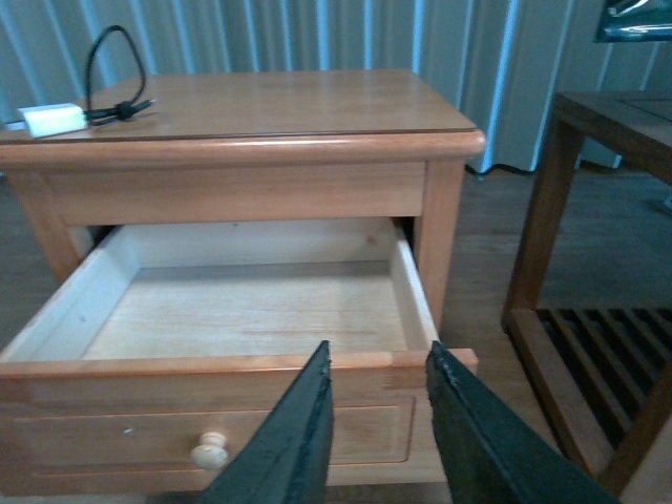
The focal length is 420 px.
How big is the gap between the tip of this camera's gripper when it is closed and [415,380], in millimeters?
192

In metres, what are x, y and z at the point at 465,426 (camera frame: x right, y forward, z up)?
(0.023, 0.075, -0.031)

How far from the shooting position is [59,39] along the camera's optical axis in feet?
4.271

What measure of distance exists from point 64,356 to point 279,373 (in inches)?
9.90

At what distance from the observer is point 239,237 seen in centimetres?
53.6

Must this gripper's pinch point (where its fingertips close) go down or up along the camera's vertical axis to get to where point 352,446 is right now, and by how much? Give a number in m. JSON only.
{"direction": "down", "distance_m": 0.121}

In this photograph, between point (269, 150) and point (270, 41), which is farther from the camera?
point (270, 41)

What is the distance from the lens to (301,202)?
1.387 feet

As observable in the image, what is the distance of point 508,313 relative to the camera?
0.872 metres

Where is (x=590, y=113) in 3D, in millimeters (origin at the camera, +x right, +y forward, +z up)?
(351, 573, 198)

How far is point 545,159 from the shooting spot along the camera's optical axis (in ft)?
2.289

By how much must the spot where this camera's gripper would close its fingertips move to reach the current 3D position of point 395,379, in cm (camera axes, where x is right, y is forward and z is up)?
(3.1, 17.6, -5.8)

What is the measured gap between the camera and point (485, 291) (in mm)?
1034

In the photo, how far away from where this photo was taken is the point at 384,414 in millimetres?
295

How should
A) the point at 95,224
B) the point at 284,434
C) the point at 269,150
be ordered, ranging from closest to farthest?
the point at 284,434, the point at 269,150, the point at 95,224

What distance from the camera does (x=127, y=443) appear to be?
30.6 cm

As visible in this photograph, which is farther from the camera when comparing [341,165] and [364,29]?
[364,29]

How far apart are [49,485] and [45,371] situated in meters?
0.133

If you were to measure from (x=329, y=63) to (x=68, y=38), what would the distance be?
0.828 metres

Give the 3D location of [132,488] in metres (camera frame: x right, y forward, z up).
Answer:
(-0.166, 0.337, -0.189)

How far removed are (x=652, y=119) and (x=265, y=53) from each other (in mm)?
1195

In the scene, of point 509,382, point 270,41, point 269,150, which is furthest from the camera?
point 270,41

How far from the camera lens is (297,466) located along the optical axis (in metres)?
0.061

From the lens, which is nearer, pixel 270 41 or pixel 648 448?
pixel 648 448

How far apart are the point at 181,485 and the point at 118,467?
5.1 centimetres

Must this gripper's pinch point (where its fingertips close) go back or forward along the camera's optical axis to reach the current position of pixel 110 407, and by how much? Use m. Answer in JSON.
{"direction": "forward", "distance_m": 0.185}

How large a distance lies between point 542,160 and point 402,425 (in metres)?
0.584
